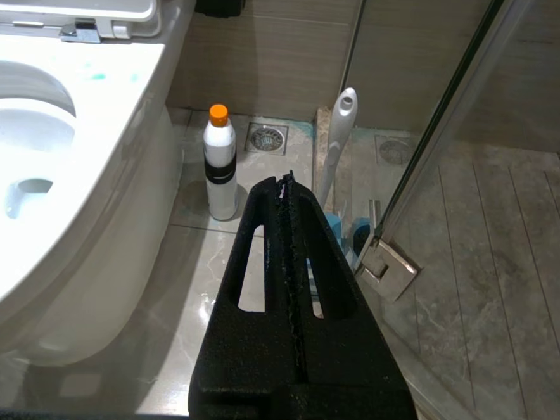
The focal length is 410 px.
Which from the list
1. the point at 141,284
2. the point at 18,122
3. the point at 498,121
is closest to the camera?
the point at 498,121

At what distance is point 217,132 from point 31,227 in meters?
0.37

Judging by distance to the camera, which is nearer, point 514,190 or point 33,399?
point 514,190

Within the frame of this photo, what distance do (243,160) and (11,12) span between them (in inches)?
21.58

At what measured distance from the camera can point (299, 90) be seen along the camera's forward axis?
965 mm

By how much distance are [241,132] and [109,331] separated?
1.875 ft

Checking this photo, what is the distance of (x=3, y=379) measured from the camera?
65.0cm

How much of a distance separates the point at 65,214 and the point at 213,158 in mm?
355

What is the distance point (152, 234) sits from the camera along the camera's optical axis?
0.73 m

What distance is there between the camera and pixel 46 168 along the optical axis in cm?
60.3

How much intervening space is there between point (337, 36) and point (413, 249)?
0.57 metres

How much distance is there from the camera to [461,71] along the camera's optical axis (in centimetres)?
30.9

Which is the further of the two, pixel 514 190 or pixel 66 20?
pixel 66 20

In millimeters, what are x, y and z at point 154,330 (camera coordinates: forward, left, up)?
(726, 232, -220)

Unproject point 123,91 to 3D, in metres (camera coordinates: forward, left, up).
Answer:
(0.489, 0.197, 0.148)

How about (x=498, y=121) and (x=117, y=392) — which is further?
(x=117, y=392)

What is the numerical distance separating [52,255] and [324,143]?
27.08 inches

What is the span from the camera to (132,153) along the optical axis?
19.05 inches

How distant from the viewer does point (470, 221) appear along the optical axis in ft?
1.25

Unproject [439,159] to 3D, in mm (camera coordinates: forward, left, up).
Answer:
(362, -134, 44)

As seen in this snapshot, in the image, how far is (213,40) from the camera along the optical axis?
34.44 inches

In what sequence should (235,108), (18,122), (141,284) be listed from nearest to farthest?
(18,122) < (141,284) < (235,108)

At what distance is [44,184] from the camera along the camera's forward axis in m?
0.61
